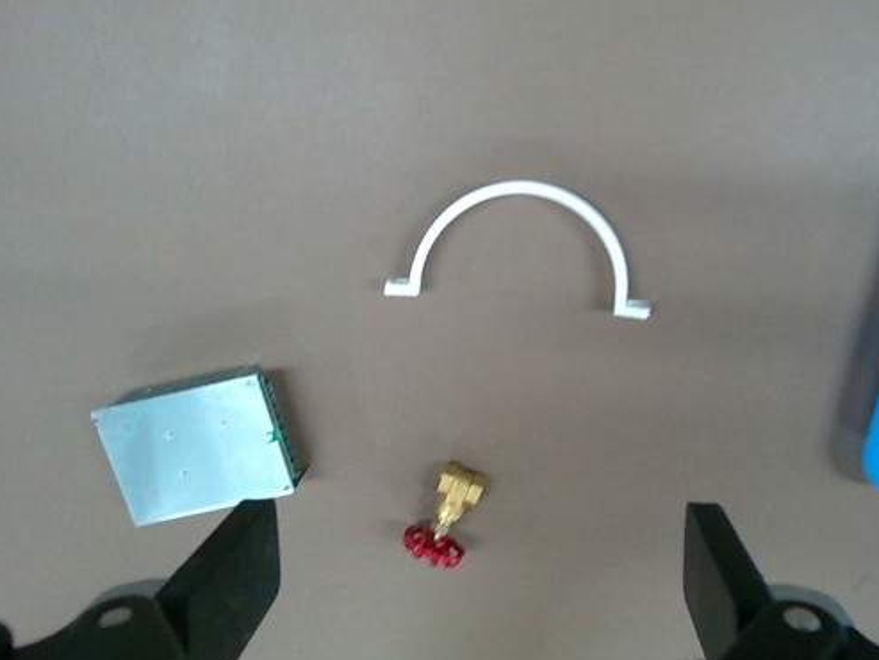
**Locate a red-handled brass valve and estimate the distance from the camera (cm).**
444,509, 55 centimeters

